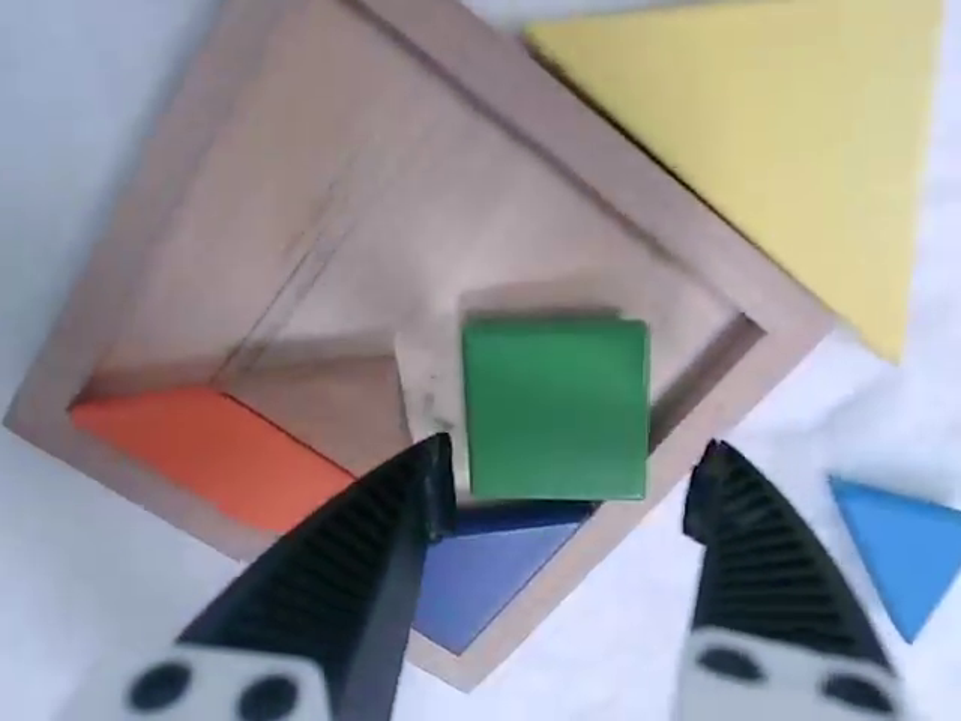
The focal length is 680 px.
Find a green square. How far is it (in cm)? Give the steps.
Position in the image: (556, 386)
Opposite edges: (466, 408), (647, 408)
Size in the image = 647 − 466 = 181 px
Real size ≈ 3.5 cm
Depth = focal length × real size / size in the image = 680 × 3.5 / 181 = 13.1 cm
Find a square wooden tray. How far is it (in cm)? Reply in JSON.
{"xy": [358, 164], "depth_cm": 12.4}
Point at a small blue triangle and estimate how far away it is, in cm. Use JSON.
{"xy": [906, 536], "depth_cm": 14.7}
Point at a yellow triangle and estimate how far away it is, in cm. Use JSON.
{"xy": [786, 108], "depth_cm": 11.5}
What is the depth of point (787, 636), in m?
0.081
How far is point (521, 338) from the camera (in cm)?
12.7
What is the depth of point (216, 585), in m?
0.162
